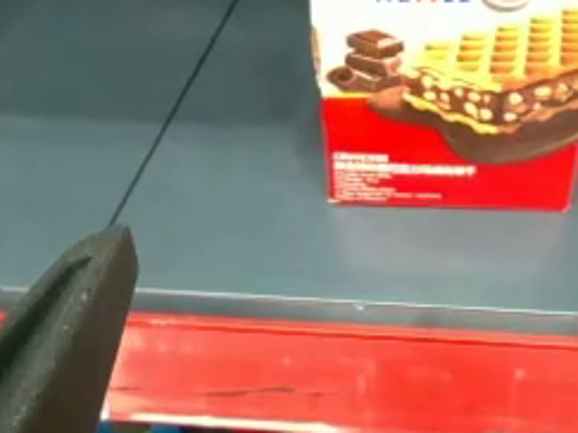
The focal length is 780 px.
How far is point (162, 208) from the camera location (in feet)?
1.044

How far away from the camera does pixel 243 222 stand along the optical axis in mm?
306

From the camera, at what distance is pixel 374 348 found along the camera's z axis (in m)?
0.257

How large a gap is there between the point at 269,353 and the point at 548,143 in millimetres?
125

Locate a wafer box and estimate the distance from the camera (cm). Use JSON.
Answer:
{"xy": [457, 15], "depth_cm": 25.2}

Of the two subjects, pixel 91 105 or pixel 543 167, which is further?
pixel 91 105

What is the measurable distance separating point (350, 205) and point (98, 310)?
8.06 inches

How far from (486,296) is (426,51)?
0.278 feet

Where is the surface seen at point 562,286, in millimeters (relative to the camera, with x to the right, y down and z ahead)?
(96, 24, 263)

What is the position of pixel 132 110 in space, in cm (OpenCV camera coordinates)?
(-7.0, -4.8, 38.2)

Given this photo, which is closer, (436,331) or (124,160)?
(436,331)

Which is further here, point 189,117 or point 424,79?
point 189,117

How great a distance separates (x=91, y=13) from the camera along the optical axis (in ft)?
1.533

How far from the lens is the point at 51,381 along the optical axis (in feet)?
0.311

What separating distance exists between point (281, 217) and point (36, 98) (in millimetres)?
157

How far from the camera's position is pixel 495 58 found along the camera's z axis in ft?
0.852

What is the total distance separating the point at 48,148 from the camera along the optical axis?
0.361 meters

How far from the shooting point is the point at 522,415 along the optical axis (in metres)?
0.255
